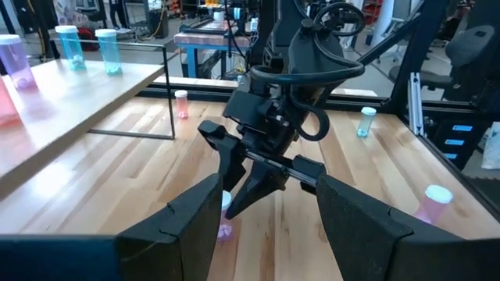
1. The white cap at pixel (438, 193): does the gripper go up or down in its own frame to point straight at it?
down
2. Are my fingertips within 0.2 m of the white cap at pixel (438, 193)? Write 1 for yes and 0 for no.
0
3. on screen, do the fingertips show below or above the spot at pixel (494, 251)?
above
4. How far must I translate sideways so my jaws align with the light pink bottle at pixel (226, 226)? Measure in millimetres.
41 mm to the left
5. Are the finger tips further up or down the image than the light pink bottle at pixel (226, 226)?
up
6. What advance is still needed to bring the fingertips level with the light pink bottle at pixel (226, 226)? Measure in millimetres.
163 mm
